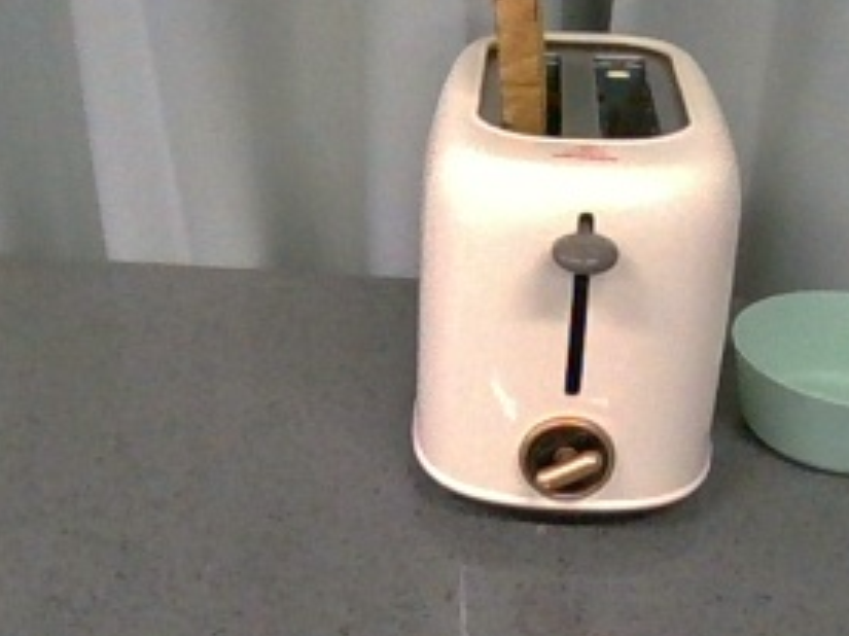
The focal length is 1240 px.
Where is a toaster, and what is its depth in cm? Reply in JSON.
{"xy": [578, 242], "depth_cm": 44.7}
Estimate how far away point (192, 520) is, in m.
0.549
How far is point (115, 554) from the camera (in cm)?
52.5
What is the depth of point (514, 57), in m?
0.514
